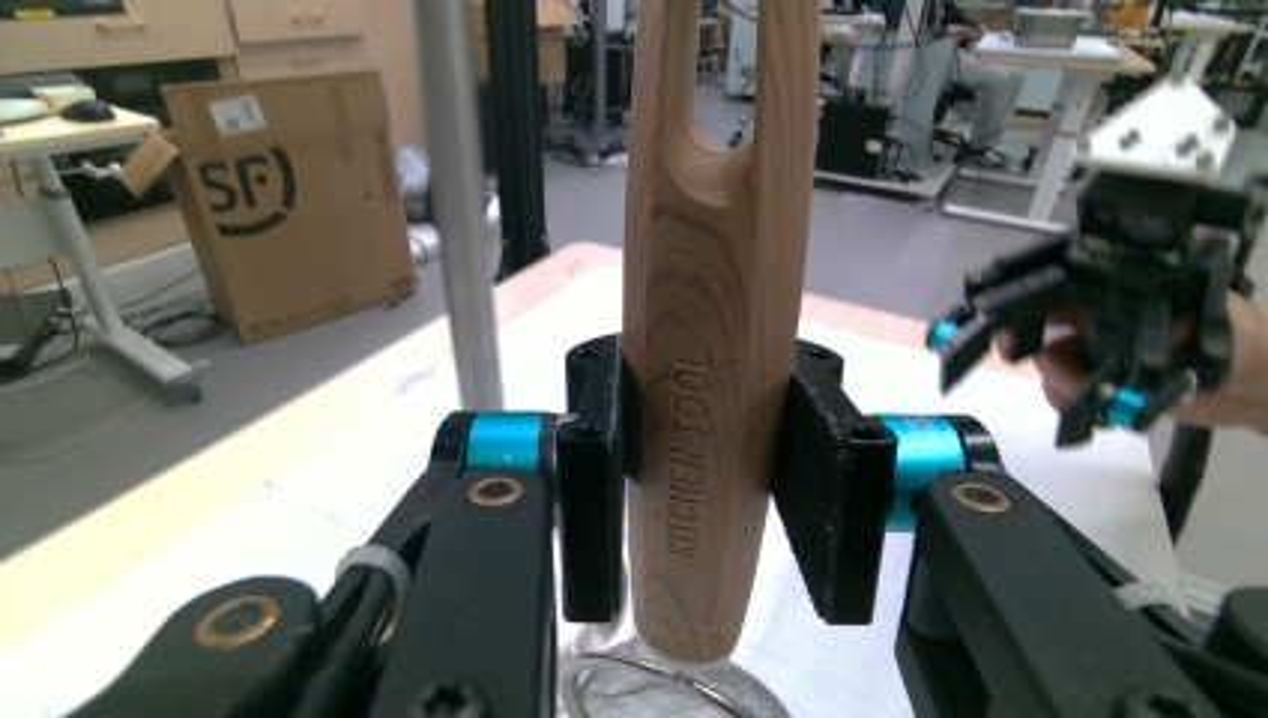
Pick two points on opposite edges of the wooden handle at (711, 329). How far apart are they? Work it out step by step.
Real size ≈ 2.3 cm
Endpoints: (626, 325), (794, 334)
Size in pixels = √((794 − 626)² + (334 − 325)²) = 168 px
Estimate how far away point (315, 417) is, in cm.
47.9
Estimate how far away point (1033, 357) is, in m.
0.336
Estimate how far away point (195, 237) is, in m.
1.673
